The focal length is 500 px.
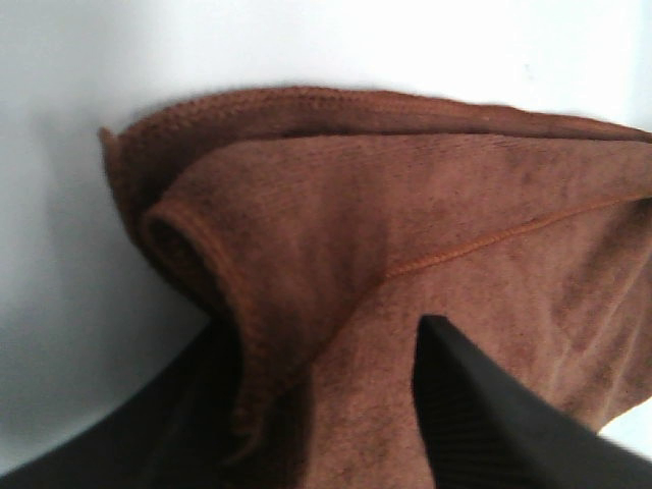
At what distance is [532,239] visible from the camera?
201mm

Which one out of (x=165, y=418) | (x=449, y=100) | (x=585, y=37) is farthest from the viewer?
(x=585, y=37)

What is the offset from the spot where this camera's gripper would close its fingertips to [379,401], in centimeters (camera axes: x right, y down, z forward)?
(1.6, 2.0, 2.5)

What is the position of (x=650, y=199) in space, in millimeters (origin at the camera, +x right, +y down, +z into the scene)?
(171, -12, 267)

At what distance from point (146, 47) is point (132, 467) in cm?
7.7

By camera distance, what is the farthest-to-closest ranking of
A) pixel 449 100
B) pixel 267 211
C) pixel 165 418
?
pixel 449 100 → pixel 267 211 → pixel 165 418

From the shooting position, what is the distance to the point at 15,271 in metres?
0.09

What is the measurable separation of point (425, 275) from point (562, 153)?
3.59 inches

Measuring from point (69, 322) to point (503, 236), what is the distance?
0.474ft

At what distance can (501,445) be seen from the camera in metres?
0.07

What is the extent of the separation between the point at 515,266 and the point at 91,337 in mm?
151

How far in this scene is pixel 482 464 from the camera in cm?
7.8

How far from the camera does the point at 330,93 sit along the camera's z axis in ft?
0.43

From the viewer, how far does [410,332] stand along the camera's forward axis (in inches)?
6.07

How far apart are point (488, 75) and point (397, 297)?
0.274 feet

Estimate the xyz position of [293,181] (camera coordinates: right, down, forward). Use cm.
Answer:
(-0.7, -0.9, 11.0)

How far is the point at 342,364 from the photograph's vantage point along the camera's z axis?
0.440 ft

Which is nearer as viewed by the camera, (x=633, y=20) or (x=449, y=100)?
(x=449, y=100)

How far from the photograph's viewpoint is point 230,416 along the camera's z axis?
0.347 feet

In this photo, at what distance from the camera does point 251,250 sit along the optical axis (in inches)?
3.85

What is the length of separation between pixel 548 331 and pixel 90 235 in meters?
0.18

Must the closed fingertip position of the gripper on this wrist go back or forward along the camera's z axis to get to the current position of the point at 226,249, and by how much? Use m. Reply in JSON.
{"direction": "back", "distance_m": 0.027}

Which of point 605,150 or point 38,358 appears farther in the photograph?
point 605,150

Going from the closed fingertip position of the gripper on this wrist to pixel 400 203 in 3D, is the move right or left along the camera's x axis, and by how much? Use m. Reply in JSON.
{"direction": "right", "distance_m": 0.022}

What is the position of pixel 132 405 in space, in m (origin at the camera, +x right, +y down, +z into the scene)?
(-0.030, 0.029, 0.081)

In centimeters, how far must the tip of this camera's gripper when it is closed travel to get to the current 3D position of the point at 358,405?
2.8

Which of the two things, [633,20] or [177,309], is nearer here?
[177,309]
